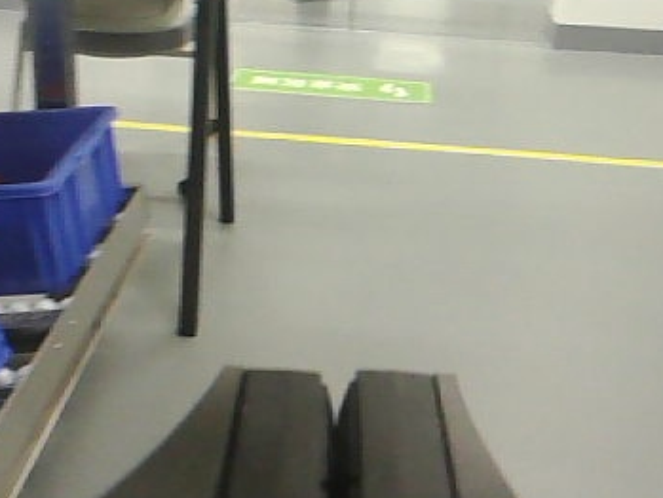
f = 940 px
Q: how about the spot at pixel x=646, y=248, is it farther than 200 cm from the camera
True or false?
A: True.
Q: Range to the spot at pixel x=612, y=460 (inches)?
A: 63.9 in.
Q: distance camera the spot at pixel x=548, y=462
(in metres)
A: 1.605 m.
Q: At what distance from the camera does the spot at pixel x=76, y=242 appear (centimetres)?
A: 135.3 cm.
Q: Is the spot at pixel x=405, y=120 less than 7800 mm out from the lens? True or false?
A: True.
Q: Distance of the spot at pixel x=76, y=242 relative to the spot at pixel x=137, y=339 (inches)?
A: 22.6 in.
